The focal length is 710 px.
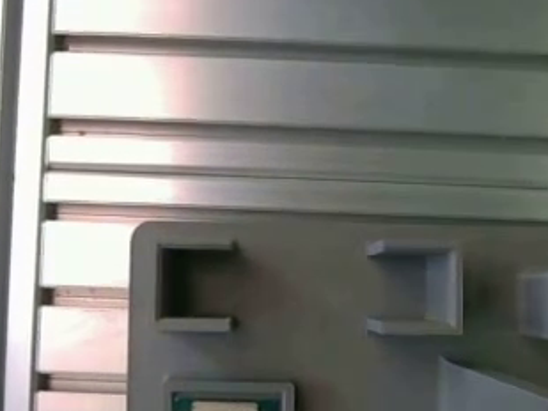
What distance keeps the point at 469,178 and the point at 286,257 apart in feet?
0.310

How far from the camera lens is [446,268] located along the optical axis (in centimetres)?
29.1

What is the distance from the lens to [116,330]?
12.68 inches

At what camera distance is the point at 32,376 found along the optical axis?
0.319 metres

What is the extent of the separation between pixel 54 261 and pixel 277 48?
14.6 cm

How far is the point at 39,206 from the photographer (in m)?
0.328

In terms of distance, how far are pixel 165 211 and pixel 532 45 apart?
0.191 meters

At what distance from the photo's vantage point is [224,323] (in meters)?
0.279

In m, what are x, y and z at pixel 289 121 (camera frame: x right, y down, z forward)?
(0.007, -0.039, 0.336)

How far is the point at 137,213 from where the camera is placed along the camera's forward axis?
0.331 metres

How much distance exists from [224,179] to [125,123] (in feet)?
0.178

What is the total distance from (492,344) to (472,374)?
4.5 cm

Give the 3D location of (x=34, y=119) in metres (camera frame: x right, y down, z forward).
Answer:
(-0.113, -0.040, 0.331)

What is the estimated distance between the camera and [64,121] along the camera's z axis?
335mm

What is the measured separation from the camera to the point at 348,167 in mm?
335

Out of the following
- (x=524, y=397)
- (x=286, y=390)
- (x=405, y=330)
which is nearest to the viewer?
(x=524, y=397)

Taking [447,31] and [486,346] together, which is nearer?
[486,346]

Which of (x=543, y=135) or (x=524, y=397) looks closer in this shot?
(x=524, y=397)

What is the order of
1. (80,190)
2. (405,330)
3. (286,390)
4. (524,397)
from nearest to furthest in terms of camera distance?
1. (524,397)
2. (405,330)
3. (286,390)
4. (80,190)

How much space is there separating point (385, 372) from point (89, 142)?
0.572 feet

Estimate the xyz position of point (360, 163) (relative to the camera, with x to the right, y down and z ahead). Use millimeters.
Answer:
(41, -19, 335)

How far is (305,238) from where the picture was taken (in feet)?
1.060

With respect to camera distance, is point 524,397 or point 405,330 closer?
point 524,397
